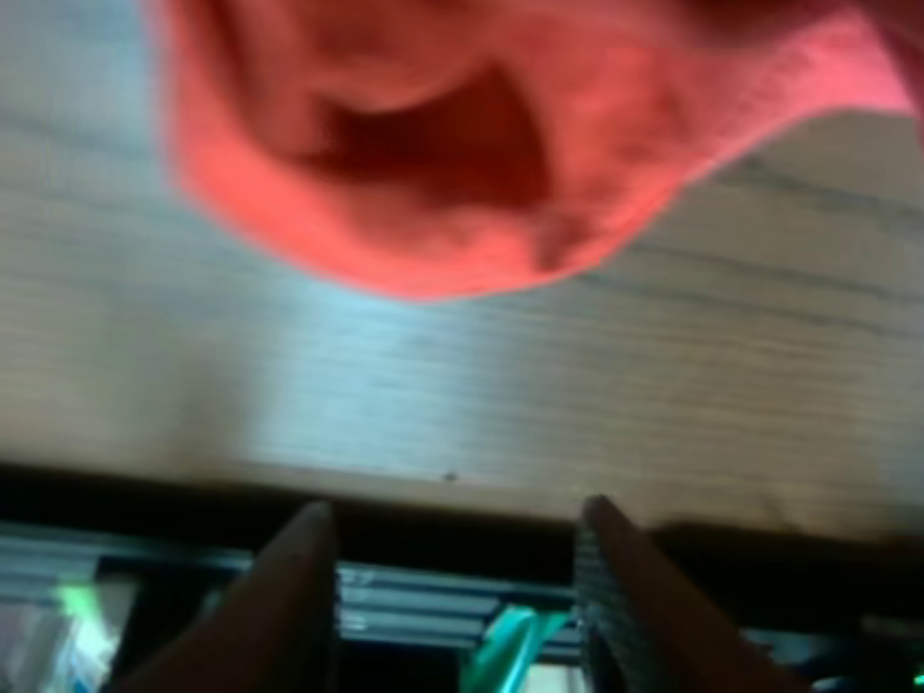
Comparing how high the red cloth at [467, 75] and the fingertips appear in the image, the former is higher.
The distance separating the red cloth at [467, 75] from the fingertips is 3 inches.
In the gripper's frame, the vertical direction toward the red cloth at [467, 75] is up.
